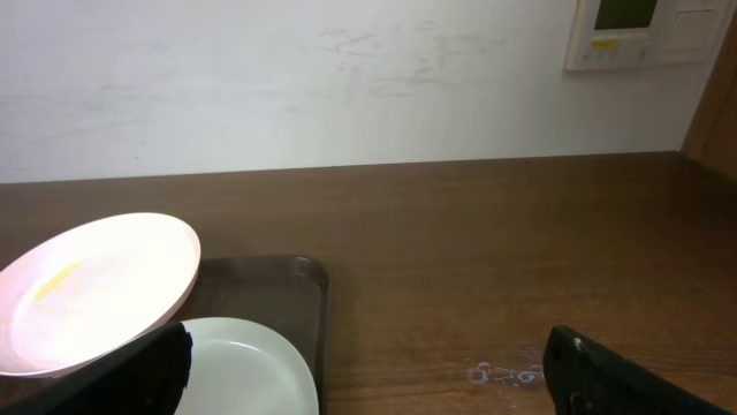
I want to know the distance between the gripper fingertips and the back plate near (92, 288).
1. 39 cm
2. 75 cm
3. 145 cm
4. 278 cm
1
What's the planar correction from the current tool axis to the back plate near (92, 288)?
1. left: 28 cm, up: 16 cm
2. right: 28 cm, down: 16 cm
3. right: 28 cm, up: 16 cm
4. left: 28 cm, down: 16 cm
4
